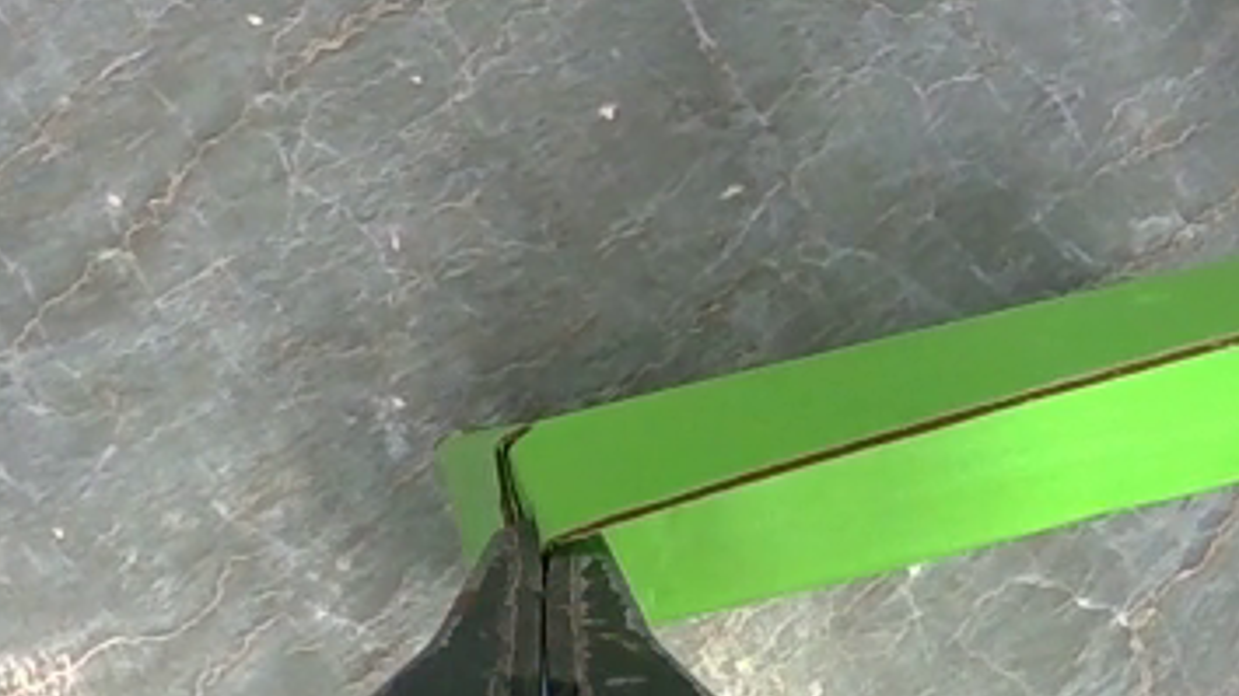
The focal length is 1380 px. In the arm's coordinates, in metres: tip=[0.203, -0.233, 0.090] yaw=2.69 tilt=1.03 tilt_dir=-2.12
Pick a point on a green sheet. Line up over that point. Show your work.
Green sheet: pixel (953, 438)
Where the gripper would land: (473, 585)
Error right in the picture ≈ 0.045 m
Error up in the picture ≈ 0.014 m
Picture right, in the arm's axes = (cos(yaw), sin(yaw)) = (cos(2.69), sin(2.69)) = (-0.900, 0.436)
Picture up, in the arm's axes = (-sin(yaw), cos(yaw)) = (-0.436, -0.900)
Move = error right × picture right + error up × picture up = 0.045 × (-0.900, 0.436) + 0.014 × (-0.436, -0.900) = (-0.047, 0.007) m
Target = tip + move = (0.203, -0.233) + (-0.047, 0.007) = (0.156, -0.226) m
Distance to move = √((-0.047)² + 0.007²) = 0.048 m
Lined up already (within 0.02 m)? 0.048 ≥ 0.02, so no
